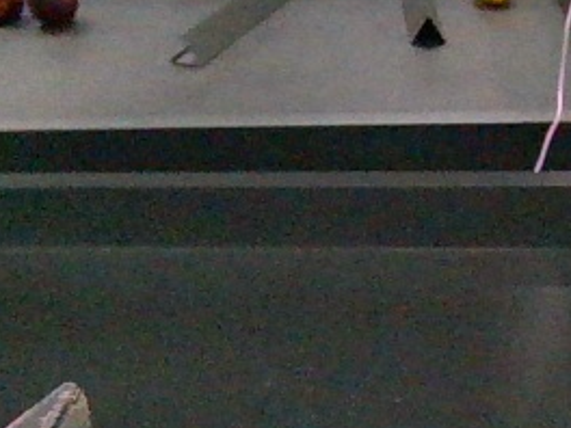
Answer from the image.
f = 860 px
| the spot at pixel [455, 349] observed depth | 70.1 cm |
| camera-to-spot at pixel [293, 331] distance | 73.5 cm |
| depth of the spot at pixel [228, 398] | 67.3 cm |
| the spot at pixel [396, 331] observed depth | 72.5 cm |
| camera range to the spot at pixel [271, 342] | 72.6 cm |
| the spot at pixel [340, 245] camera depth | 83.4 cm |
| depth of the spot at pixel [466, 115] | 89.1 cm |
